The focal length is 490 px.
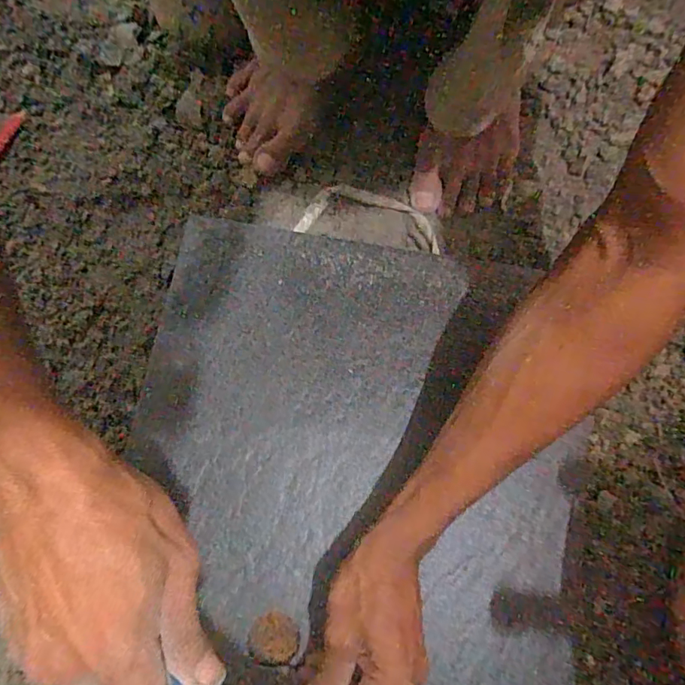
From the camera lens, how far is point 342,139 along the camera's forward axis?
1.687 ft

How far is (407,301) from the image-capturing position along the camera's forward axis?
465 mm

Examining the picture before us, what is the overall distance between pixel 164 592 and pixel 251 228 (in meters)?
0.36

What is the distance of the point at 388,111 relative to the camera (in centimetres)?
51.4

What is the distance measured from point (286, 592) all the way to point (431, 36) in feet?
1.77

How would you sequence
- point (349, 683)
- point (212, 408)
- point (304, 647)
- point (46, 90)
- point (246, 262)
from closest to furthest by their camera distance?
point (349, 683) → point (304, 647) → point (212, 408) → point (246, 262) → point (46, 90)

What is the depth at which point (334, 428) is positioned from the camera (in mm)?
432

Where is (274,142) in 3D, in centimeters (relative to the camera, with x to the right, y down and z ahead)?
(-7.0, -20.2, 50.9)

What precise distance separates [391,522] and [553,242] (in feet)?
1.07

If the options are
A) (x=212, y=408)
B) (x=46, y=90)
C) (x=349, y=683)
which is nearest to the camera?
(x=349, y=683)

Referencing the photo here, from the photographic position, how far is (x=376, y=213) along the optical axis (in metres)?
0.51

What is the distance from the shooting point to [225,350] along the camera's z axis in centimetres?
45.0

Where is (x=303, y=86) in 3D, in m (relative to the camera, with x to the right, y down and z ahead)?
(-0.040, -0.255, 0.504)

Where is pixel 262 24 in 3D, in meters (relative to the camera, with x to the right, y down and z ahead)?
(-0.079, -0.308, 0.492)

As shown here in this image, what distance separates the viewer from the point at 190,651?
224 mm

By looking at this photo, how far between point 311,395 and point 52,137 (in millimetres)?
389

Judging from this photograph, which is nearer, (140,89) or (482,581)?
(482,581)

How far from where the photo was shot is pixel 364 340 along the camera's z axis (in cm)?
45.4

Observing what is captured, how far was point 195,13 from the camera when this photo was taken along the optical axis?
0.49m

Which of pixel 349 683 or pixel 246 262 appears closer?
pixel 349 683

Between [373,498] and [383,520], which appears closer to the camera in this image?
[383,520]

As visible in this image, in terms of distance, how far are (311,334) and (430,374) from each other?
0.12m

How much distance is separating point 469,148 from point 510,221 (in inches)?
3.45
